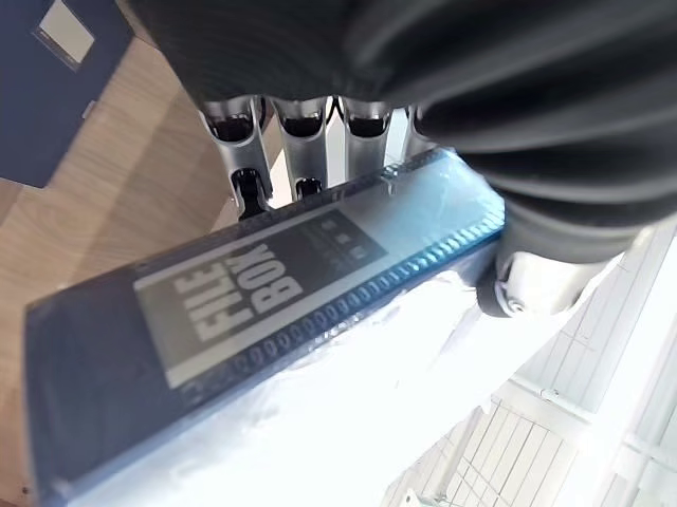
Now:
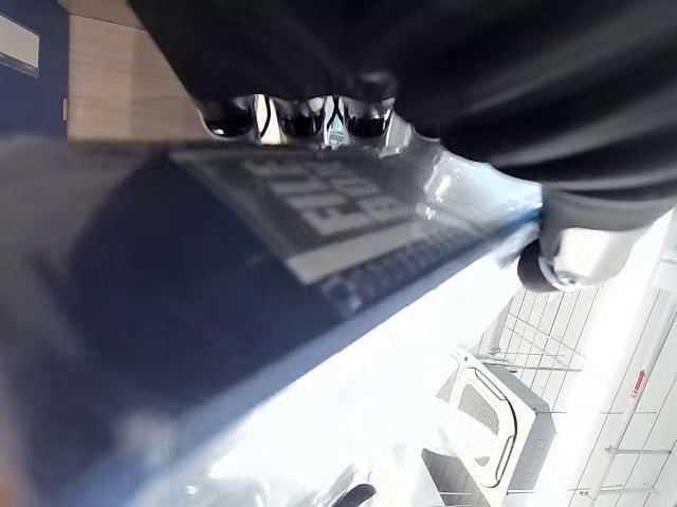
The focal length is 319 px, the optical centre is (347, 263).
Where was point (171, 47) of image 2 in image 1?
on the gripper
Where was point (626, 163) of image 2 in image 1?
on the gripper
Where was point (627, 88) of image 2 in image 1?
on the gripper
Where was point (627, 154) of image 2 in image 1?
on the gripper
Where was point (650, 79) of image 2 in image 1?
on the gripper
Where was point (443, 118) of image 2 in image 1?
on the gripper
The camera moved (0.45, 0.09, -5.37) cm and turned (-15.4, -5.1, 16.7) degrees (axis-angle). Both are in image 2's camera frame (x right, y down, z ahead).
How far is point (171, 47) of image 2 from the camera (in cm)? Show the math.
Match in image 1: it moves with the camera, so can't triangulate
Depth ≈ 6.0 cm
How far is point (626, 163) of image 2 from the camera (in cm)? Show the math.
Match in image 1: it moves with the camera, so can't triangulate
Depth ≈ 5.0 cm
